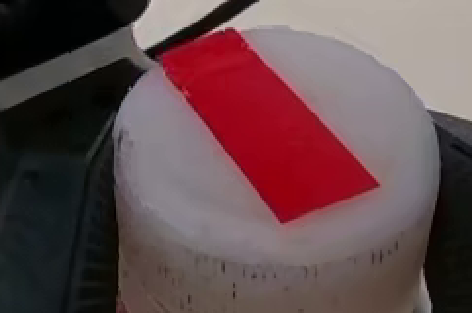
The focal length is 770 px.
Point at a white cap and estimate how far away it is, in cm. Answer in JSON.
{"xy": [261, 304], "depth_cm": 8.0}
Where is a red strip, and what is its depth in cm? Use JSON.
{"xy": [283, 147], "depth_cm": 8.7}
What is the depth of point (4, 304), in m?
0.065
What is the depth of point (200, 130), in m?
0.091
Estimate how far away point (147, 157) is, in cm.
8.9
